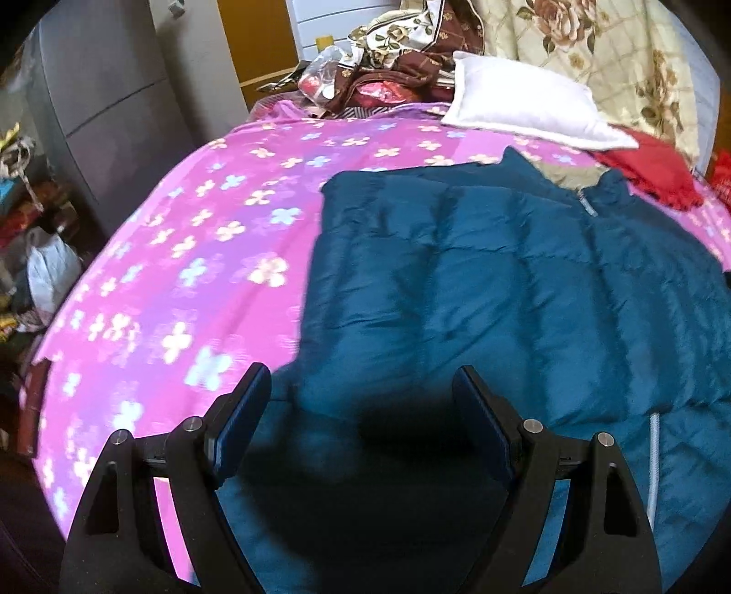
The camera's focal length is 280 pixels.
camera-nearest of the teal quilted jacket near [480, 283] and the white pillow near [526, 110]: the teal quilted jacket
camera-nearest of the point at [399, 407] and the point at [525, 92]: the point at [399, 407]
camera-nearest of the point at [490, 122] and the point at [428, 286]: the point at [428, 286]
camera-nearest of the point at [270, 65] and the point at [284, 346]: the point at [284, 346]
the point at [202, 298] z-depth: 239 millimetres
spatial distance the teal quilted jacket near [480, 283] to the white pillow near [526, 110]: 510 millimetres
